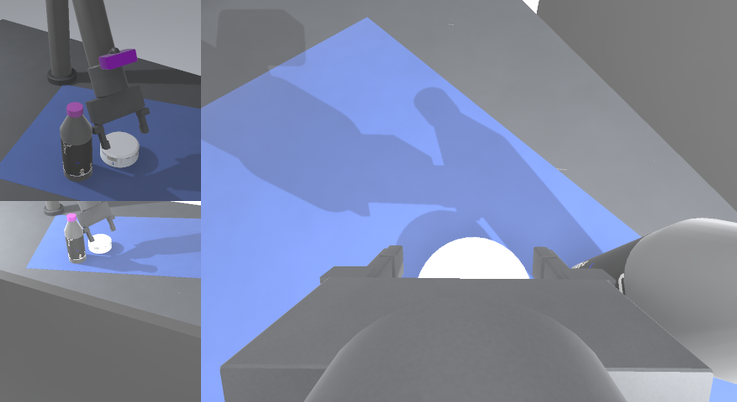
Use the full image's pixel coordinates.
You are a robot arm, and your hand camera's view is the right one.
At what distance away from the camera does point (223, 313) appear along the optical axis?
0.21m

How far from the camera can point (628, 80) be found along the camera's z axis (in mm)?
550

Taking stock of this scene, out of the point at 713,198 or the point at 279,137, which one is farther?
the point at 279,137

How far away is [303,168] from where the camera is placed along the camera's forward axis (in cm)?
26.1

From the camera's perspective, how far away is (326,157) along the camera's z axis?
0.27 meters

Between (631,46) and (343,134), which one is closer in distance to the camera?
(343,134)

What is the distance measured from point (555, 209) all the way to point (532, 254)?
0.05 m

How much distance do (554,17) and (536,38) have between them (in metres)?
0.46

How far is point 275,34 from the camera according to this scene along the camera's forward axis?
1.144ft

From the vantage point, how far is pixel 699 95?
17.39 inches

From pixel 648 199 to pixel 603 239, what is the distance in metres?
0.06

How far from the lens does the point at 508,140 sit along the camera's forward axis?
26.4 cm

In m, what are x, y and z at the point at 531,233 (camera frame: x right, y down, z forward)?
(0.056, 0.029, 0.225)

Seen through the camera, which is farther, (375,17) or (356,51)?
(375,17)

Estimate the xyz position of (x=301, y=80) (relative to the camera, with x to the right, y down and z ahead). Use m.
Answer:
(-0.210, -0.151, 0.311)

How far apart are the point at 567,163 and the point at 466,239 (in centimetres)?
13.6

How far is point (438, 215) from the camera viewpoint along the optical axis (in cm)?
23.4
